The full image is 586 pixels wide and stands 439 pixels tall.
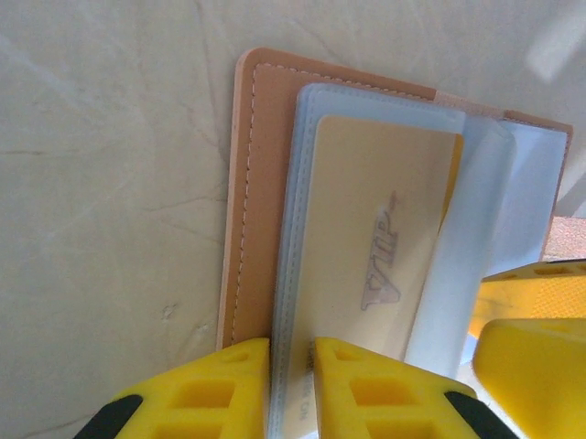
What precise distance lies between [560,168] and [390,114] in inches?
4.59

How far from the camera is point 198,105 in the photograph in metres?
0.07

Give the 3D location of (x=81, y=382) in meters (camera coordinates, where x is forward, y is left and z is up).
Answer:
(0.072, 0.042, -0.033)

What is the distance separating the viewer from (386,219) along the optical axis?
10.0 centimetres

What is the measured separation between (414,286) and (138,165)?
0.09m

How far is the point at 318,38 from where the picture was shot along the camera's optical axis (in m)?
0.08

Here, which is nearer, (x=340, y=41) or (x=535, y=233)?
(x=340, y=41)

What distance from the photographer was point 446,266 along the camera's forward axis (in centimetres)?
11.8

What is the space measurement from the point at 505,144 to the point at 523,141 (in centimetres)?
3.6

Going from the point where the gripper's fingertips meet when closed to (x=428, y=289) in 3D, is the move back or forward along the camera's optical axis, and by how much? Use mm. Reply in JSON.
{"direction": "forward", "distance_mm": 27}

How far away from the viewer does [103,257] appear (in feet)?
0.23

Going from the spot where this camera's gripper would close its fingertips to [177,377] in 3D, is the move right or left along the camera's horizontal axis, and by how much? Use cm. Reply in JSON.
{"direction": "left", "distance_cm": 2.2}

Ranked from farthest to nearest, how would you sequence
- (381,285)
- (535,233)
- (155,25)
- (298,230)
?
(535,233)
(381,285)
(298,230)
(155,25)

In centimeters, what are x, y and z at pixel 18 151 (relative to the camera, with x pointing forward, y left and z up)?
(5.8, 4.4, 1.1)

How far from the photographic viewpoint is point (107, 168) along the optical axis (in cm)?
6.6

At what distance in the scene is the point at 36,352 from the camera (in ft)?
0.22

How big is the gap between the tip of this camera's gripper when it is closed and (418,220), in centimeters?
5.5

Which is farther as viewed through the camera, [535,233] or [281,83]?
[535,233]

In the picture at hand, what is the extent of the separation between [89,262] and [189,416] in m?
0.03

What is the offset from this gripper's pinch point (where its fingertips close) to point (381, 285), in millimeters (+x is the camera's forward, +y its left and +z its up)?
(13, -27, 16)

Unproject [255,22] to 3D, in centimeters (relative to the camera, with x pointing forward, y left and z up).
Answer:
(7.4, 0.7, 4.1)

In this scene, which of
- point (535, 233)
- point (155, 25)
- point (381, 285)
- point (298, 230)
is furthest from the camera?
point (535, 233)

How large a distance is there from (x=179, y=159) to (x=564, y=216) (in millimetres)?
199

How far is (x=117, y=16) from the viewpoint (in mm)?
61

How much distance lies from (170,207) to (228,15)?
0.131 ft

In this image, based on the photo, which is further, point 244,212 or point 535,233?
point 535,233

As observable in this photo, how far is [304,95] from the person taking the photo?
79 millimetres
